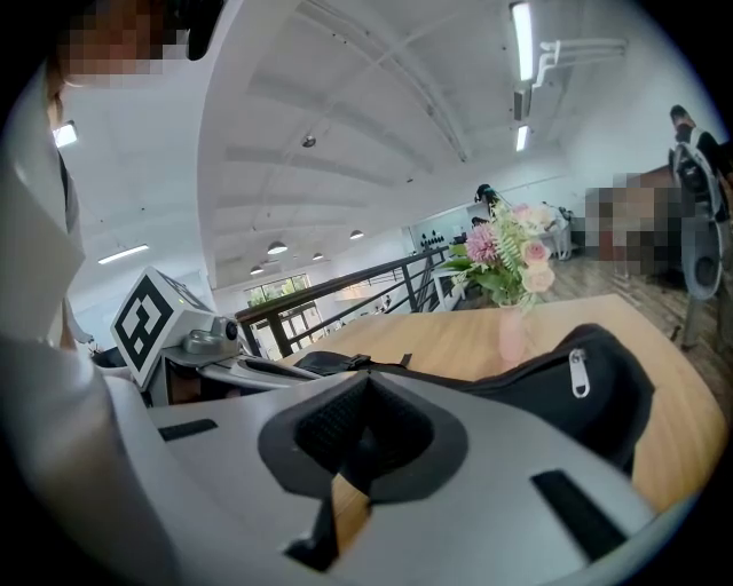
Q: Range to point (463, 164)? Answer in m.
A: 4.117 m
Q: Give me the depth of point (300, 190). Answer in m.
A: 3.996 m
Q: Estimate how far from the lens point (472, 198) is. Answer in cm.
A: 435.4 cm
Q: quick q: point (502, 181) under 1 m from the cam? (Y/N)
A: N
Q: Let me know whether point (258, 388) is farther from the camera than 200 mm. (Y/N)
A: N
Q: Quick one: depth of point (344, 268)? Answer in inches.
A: 239.8 in
